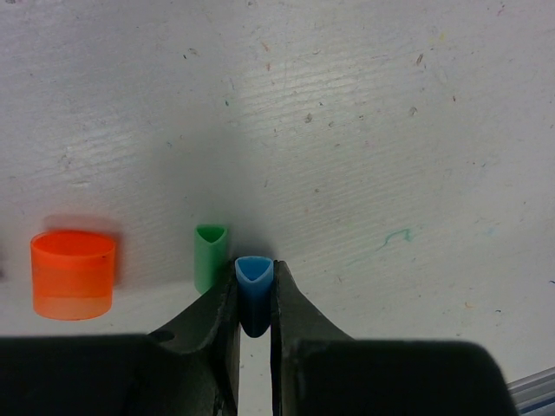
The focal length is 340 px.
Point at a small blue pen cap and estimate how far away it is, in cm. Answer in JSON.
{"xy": [253, 290], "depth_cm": 11.5}
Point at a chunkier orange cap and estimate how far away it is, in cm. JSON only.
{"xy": [74, 274], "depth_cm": 11.6}
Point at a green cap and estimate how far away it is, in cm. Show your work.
Pixel: (210, 256)
Edges: (194, 259), (227, 259)
Size in the image = 227 - 194 = 33 px
Real size ≈ 1.4 cm
Distance from the camera = focal length · real size / size in the image = 340 · 1.4 / 33 = 14.4 cm
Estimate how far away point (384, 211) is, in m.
0.154
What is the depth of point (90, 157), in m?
0.110
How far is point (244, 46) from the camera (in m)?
0.103
